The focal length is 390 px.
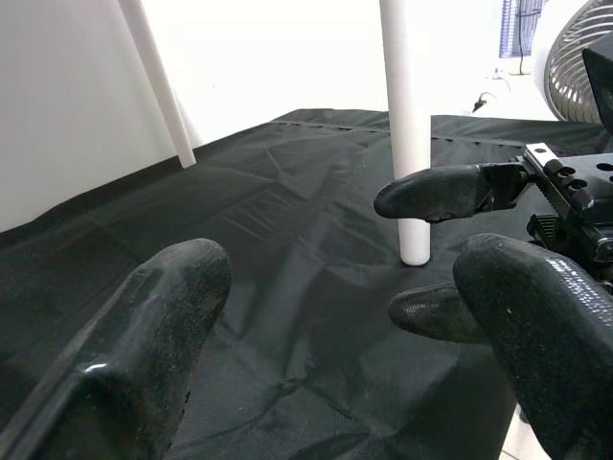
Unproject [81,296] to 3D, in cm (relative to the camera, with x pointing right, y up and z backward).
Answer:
(-19.2, -5.7, -32.5)

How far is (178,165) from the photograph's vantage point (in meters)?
0.65

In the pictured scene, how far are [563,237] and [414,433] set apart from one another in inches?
4.67

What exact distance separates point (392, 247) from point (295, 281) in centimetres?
8.7

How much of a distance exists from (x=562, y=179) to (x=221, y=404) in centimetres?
20.1

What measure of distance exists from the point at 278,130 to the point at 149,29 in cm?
26.3

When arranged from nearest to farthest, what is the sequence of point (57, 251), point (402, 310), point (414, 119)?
1. point (402, 310)
2. point (414, 119)
3. point (57, 251)

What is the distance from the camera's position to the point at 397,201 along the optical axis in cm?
19.4

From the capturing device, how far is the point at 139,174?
614mm

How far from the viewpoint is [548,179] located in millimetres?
178

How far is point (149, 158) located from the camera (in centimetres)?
70.3

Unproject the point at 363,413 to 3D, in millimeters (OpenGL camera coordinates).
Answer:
(29, -99, -209)

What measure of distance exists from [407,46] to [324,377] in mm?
193

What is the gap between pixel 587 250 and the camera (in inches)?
5.91

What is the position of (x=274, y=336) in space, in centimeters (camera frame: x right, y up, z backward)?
(-2.3, -6.8, -24.7)

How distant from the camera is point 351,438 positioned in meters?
0.20

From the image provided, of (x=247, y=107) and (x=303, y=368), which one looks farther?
(x=247, y=107)

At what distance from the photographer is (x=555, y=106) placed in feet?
2.27

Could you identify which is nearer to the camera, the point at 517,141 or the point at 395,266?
the point at 395,266

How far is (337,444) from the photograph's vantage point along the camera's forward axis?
0.20m

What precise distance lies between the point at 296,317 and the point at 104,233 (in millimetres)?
297

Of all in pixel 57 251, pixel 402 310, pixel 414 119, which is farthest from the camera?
pixel 57 251

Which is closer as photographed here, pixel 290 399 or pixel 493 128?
pixel 290 399
